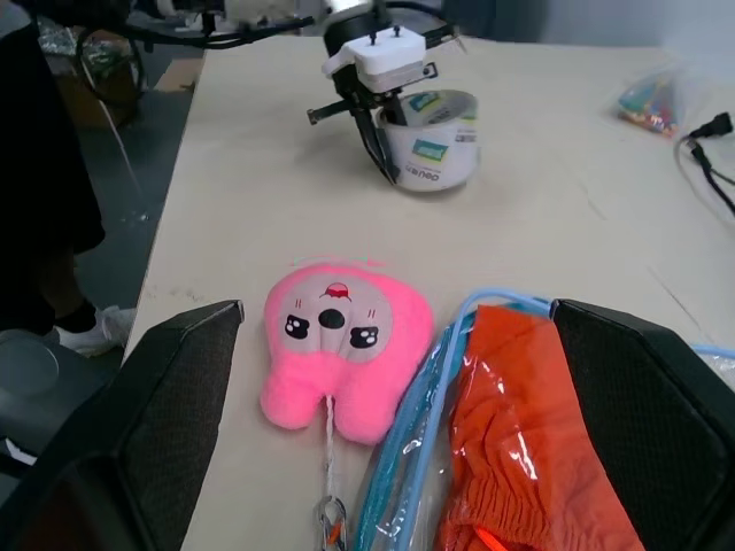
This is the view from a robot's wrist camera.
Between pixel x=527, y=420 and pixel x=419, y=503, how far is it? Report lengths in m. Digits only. 0.07
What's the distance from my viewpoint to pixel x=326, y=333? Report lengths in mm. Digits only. 234
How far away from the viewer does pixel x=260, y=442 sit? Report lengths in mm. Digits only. 235
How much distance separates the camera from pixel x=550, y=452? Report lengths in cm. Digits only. 21
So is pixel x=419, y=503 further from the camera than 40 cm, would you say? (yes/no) No.
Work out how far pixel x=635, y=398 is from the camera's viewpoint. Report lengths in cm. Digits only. 7
